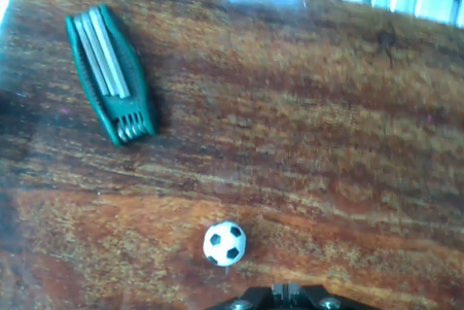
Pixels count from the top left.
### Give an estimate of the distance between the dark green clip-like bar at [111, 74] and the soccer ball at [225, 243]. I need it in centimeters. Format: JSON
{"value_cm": 16.3}

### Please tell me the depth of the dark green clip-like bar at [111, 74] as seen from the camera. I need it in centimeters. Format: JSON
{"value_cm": 37.4}

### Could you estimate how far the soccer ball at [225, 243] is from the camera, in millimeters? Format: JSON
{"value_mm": 367}

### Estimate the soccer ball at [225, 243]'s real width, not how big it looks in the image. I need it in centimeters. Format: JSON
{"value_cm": 3.3}

